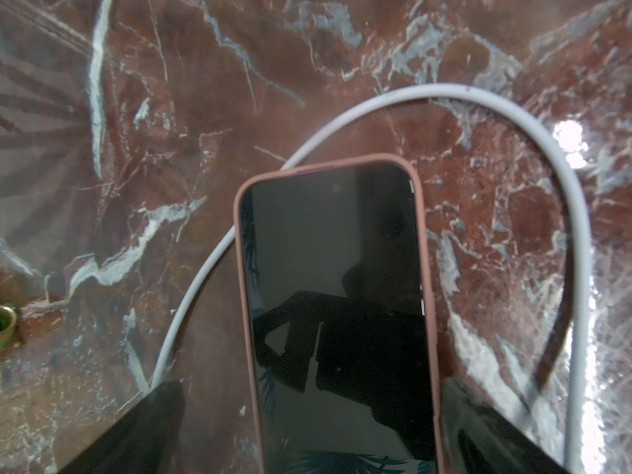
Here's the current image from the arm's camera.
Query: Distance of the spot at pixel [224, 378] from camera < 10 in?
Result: yes
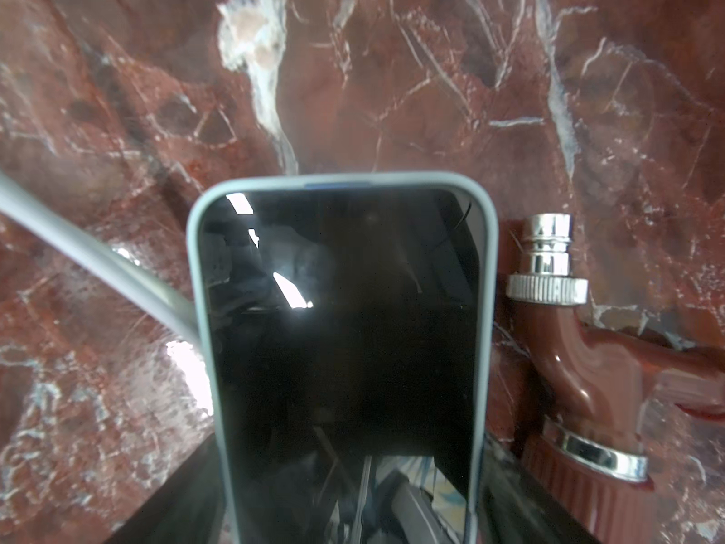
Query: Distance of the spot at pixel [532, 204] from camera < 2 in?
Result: no
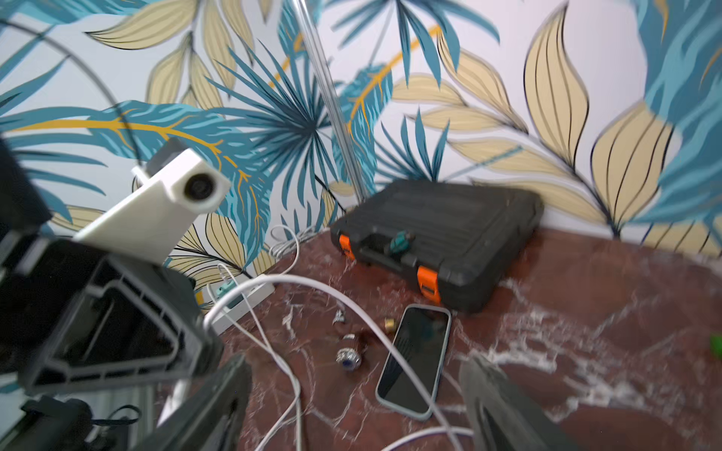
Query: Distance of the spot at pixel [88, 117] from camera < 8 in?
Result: no
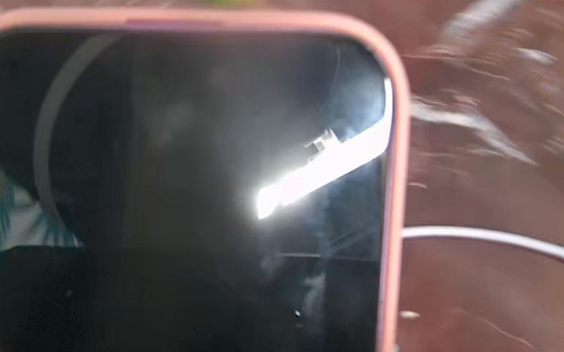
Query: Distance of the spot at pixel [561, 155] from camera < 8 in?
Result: no
